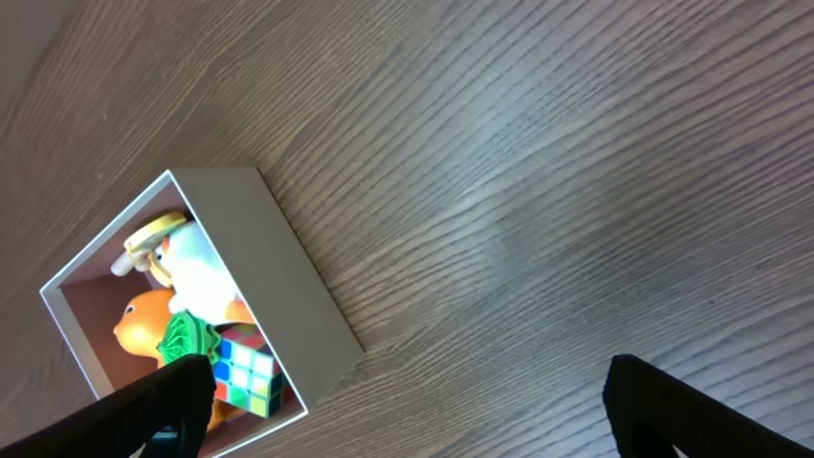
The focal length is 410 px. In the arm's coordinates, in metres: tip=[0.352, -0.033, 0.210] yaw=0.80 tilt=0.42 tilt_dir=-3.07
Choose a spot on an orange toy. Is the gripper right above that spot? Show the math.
Orange toy: at (140, 328)
Spot straight below the gripper: (500, 230)
Gap right in the image: about -0.293 m
Gap up in the image: about -0.093 m
Image right, in the arm's axes = (cos(yaw), sin(yaw)) = (cos(0.80), sin(0.80)) = (0.697, 0.717)
Image up, in the arm's axes = (-sin(yaw), cos(yaw)) = (-0.717, 0.697)
Move = gap right * image right + gap up * image up = -0.293 * (0.697, 0.717) + (-0.093) * (-0.717, 0.697) = (-0.138, -0.275) m
Goal = tip + move = (0.352, -0.033) + (-0.138, -0.275) = (0.214, -0.308) m
Distance to move = sqrt((-0.138)^2 + (-0.275)^2) = 0.308 m
Lined up (within 0.02 m)? 0.308 >= 0.02, so no
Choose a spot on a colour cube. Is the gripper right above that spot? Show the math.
Colour cube: at (249, 379)
Spot straight below the gripper: (500, 230)
Gap right in the image: about -0.182 m
Gap up in the image: about -0.121 m
Image right, in the arm's axes = (cos(yaw), sin(yaw)) = (cos(0.80), sin(0.80)) = (0.697, 0.717)
Image up, in the arm's axes = (-sin(yaw), cos(yaw)) = (-0.717, 0.697)
Move = gap right * image right + gap up * image up = -0.182 * (0.697, 0.717) + (-0.121) * (-0.717, 0.697) = (-0.040, -0.215) m
Goal = tip + move = (0.352, -0.033) + (-0.040, -0.215) = (0.312, -0.248) m
Distance to move = sqrt((-0.040)^2 + (-0.215)^2) = 0.219 m
Lined up (within 0.02 m)? 0.219 >= 0.02, so no
